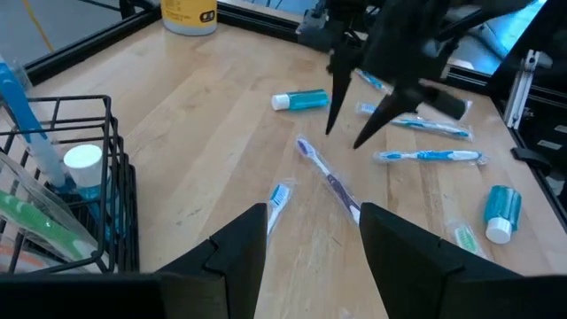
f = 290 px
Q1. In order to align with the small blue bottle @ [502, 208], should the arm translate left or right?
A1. right

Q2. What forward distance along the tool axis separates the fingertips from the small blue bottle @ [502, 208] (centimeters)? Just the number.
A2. 20.5

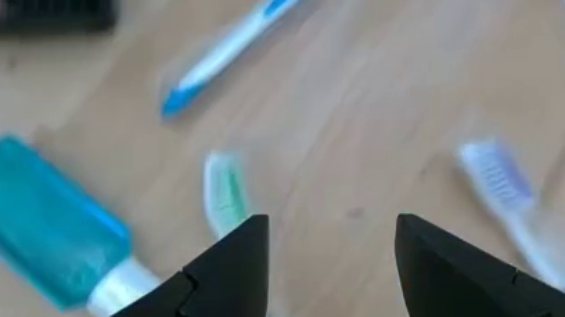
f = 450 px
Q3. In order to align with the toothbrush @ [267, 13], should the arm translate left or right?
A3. left

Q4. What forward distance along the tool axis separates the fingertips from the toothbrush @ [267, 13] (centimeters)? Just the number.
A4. 10.8

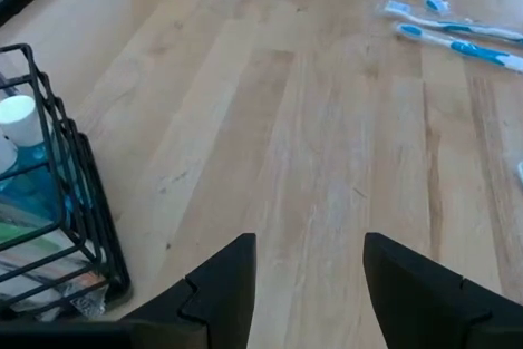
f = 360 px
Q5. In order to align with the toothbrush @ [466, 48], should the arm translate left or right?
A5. right

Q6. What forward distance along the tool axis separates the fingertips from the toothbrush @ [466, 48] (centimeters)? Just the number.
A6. 33.8

